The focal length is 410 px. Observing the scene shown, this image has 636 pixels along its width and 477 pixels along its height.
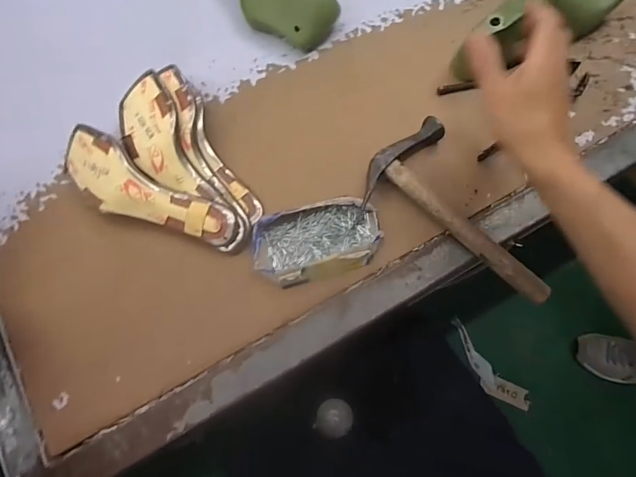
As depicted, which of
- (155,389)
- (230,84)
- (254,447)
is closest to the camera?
(155,389)

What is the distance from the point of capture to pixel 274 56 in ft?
1.727

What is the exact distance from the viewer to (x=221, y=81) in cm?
51.6

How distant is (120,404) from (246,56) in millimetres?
434

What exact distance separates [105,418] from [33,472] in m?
0.079

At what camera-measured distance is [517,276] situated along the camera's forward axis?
41.2 cm

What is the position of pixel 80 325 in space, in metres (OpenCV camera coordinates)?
(-0.250, 0.091, 0.426)

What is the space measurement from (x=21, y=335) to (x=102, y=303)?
0.090m

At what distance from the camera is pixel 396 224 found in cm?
45.0

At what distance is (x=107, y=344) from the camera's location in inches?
16.53

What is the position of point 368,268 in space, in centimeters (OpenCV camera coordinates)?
(5.5, 3.3, 43.6)

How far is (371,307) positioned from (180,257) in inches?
8.43

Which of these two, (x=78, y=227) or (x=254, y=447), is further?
(x=254, y=447)

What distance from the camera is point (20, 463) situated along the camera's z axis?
15.28 inches

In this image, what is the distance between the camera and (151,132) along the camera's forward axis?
0.440m

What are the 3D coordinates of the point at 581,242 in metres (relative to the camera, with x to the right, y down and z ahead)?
(0.215, 0.003, 0.330)

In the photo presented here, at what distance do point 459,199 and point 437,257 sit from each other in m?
0.072

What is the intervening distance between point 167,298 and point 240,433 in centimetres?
36.0

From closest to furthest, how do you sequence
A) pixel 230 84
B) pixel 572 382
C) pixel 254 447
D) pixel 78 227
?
pixel 78 227 < pixel 230 84 < pixel 254 447 < pixel 572 382

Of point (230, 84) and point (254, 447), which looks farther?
point (254, 447)

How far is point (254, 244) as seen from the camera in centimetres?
43.2

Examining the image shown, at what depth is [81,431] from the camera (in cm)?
39.7

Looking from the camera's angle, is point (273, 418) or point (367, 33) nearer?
point (367, 33)
